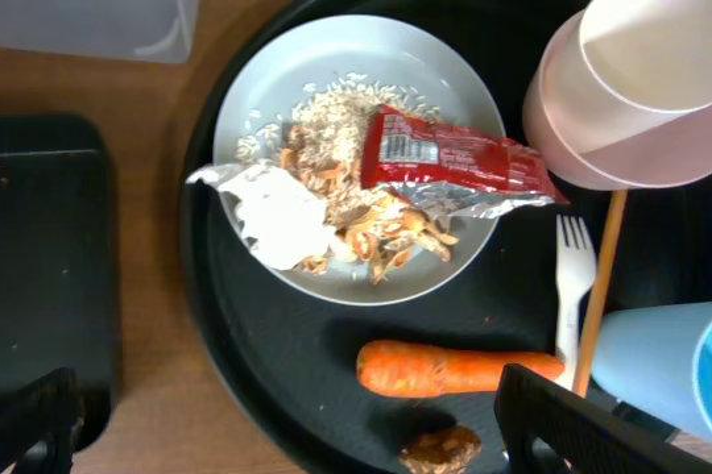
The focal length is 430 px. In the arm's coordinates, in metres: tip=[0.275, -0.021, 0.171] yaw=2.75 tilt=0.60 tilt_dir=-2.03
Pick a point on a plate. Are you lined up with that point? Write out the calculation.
Plate: at (346, 46)
Spot straight below the gripper: (276, 330)
Offset right in the picture ≈ 0.043 m
Offset up in the picture ≈ 0.187 m
Picture right, in the arm's axes = (cos(yaw), sin(yaw)) = (cos(2.75), sin(2.75)) = (-0.924, 0.382)
Picture up, in the arm's axes = (-sin(yaw), cos(yaw)) = (-0.382, -0.924)
Move = offset right × picture right + offset up × picture up = 0.043 × (-0.924, 0.382) + 0.187 × (-0.382, -0.924) = (-0.111, -0.156) m
New position = tip + move = (0.275, -0.021) + (-0.111, -0.156) = (0.164, -0.177) m
Distance to move = √((-0.111)² + (-0.156)²) = 0.191 m
Lined up (within 0.02 m)? 0.191 ≥ 0.02, so no
